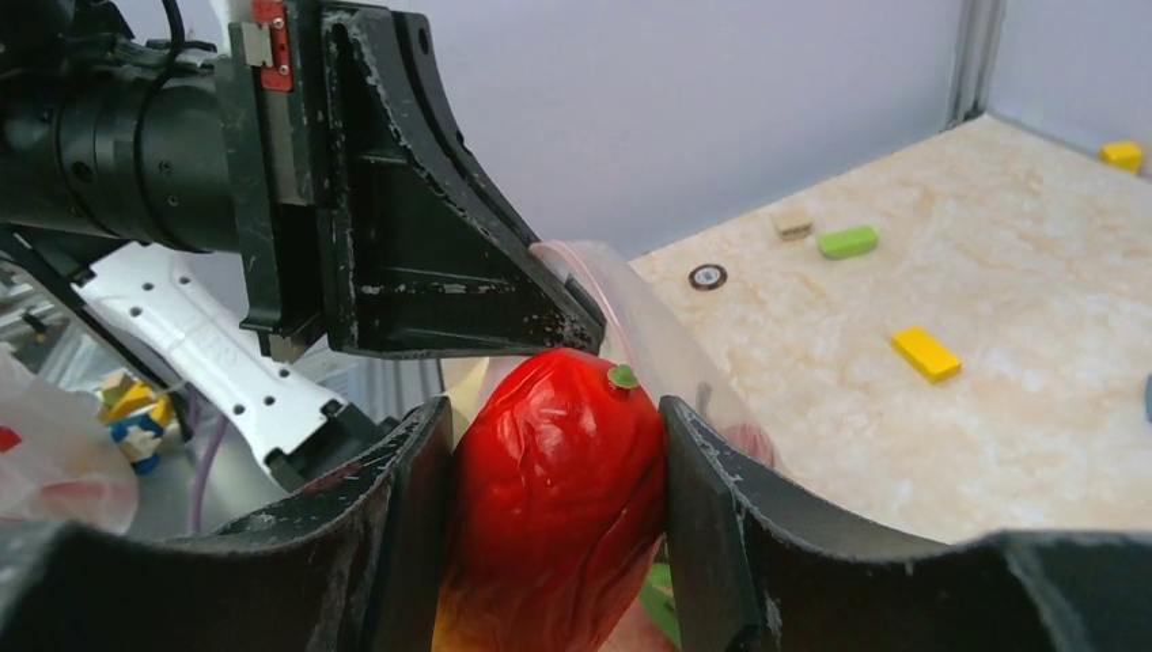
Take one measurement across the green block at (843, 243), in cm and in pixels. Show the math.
Real span ≈ 5.6 cm
Edge pixels: (820, 249), (878, 236)
Apparent span = √((878 − 820)² + (249 − 236)²) = 59 px
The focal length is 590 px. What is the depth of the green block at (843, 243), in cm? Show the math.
Depth = focal length × real span / apparent span = 590 × 5.6 / 59 = 56.0 cm
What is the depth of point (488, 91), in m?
0.586
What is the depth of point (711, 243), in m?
0.659
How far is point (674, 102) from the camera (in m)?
0.646
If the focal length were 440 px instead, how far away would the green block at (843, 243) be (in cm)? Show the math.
Depth = focal length × real span / apparent span = 440 × 5.6 / 59 = 41.8 cm
